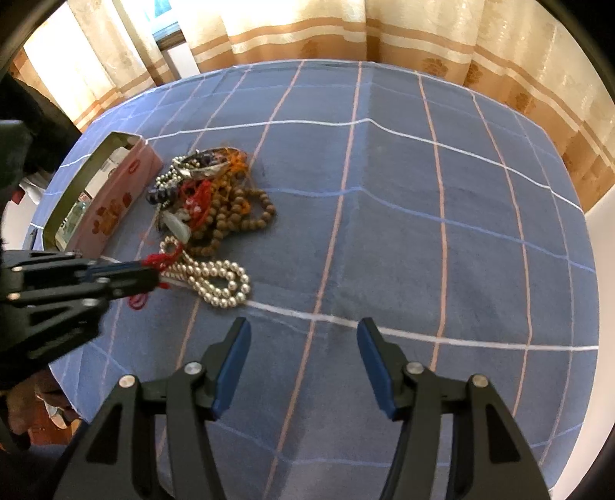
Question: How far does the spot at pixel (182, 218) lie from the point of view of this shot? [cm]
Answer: About 17.3 cm

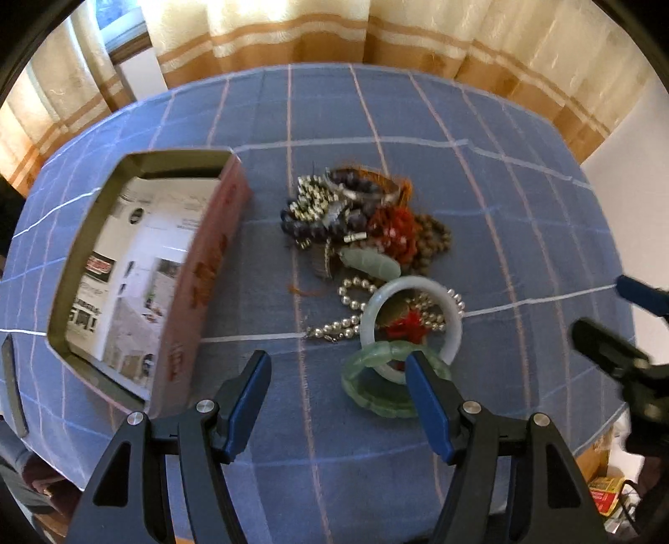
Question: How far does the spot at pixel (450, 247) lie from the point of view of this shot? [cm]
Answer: About 19.8 cm

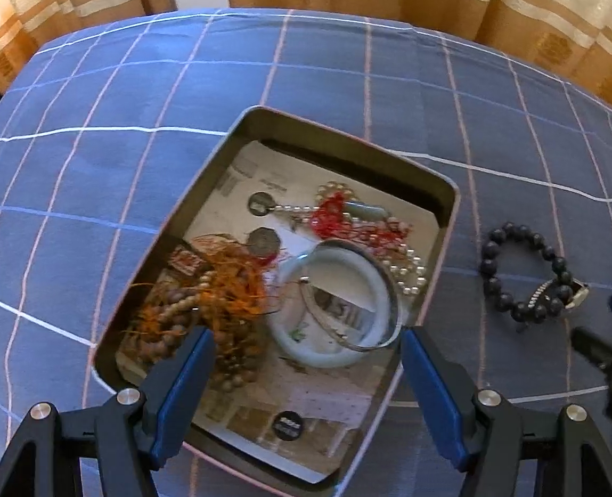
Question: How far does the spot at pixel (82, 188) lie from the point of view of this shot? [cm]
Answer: About 23.1 cm

